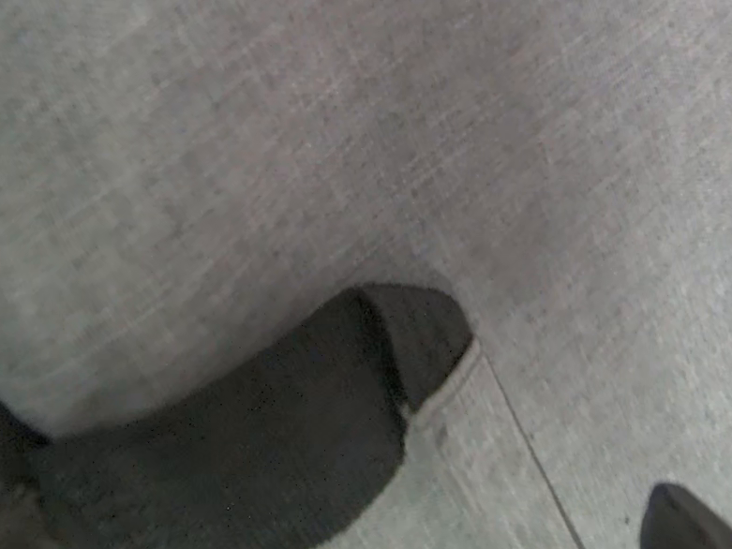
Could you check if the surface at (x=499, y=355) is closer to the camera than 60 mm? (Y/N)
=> N
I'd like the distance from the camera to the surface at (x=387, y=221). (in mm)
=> The depth is 117 mm.
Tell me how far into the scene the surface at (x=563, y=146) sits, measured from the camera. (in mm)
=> Maybe 129 mm.
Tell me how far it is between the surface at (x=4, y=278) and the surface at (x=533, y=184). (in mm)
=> Around 97 mm.
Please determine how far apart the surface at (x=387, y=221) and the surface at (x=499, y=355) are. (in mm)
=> It comes to 38 mm.
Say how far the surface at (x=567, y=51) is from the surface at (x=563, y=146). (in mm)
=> Just about 18 mm.
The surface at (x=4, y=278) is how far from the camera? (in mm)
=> Around 98 mm.
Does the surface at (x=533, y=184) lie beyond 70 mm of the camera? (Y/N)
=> Y
